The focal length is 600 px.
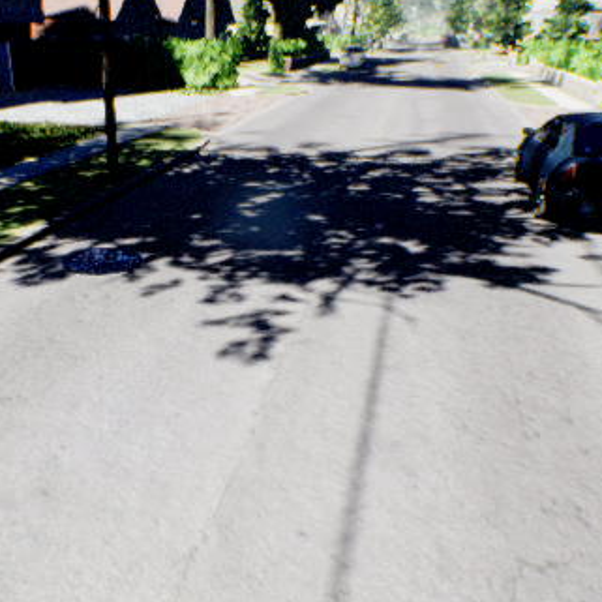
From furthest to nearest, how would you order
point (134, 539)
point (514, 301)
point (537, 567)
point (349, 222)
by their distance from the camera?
point (349, 222), point (514, 301), point (537, 567), point (134, 539)

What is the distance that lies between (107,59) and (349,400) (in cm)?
905

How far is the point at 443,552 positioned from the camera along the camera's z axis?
403cm

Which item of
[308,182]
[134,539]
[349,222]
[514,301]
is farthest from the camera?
[308,182]

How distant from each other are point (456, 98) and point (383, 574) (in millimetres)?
29108

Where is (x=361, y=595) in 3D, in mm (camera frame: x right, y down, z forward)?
(325, 1734, 3630)

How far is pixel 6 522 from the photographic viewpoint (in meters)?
3.72

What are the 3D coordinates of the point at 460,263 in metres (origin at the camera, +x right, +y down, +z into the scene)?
(2.16, -0.52, 9.03)

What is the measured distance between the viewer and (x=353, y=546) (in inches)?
156

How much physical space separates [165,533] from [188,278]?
4405 millimetres

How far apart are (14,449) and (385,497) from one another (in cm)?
283

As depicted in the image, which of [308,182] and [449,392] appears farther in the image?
[308,182]

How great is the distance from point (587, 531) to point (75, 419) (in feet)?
12.6

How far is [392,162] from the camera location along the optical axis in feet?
50.7

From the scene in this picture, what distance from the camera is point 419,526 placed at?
4208mm

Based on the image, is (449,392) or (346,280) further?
(346,280)

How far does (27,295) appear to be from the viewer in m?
6.95

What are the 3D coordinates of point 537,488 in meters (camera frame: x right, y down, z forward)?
(1.66, 1.37, 4.72)

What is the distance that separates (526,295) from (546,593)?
4.82 metres

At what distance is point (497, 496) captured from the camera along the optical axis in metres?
4.59

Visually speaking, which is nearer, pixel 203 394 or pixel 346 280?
pixel 203 394

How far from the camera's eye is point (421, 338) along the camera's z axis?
22.2 ft

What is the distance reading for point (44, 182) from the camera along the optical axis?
11.5m
